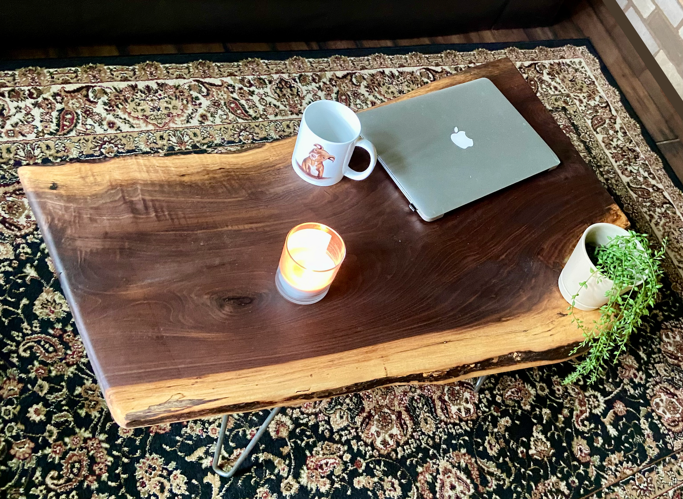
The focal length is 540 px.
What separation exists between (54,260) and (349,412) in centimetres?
74

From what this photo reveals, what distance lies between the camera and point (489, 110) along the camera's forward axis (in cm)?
117

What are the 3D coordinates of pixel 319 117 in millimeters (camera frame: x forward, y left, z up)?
(977, 39, 238)

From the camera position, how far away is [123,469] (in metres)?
1.12

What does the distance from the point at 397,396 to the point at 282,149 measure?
2.19ft

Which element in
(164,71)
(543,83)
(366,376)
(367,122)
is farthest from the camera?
(543,83)

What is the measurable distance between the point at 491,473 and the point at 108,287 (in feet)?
3.15

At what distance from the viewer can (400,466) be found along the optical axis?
1240 millimetres

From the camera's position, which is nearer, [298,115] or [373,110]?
[373,110]

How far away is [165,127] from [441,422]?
1103mm

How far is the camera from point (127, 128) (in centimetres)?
153

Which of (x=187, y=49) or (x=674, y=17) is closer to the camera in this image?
(x=187, y=49)

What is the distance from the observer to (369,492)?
3.93ft

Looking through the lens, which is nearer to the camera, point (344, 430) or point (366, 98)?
point (344, 430)

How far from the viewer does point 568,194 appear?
113 cm

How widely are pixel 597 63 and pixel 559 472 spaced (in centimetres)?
162

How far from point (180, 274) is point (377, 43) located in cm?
141

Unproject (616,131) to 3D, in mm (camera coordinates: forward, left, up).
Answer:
(1987, -1004, 431)

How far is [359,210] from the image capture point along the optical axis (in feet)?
3.28

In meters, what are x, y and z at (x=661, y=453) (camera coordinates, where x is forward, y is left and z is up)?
(1.39, -0.82, -0.52)

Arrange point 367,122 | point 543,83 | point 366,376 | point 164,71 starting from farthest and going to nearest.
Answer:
1. point 543,83
2. point 164,71
3. point 367,122
4. point 366,376

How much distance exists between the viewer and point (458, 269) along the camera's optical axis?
0.98m

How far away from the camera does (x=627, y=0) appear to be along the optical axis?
2236 millimetres
